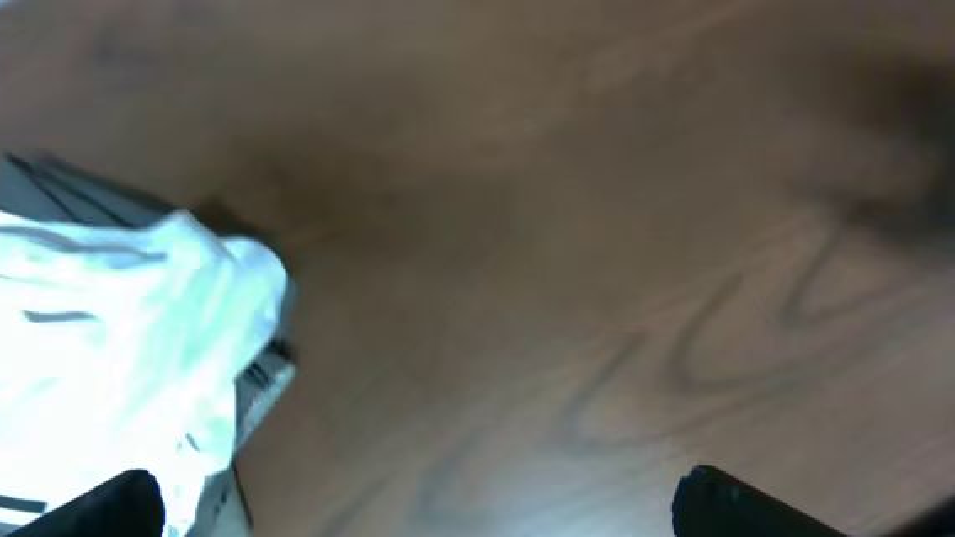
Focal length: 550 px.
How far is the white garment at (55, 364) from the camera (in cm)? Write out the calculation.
True size ≈ 17.4 cm
Edges: (15, 497), (98, 228)
Apparent size = √((98 − 15)² + (497 − 228)²) = 282 px
Distance = focal length × true size ÷ apparent size = 550 × 17.4 ÷ 282 = 33.9 cm
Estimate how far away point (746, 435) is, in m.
0.387
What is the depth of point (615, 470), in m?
0.388
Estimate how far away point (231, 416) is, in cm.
34.3
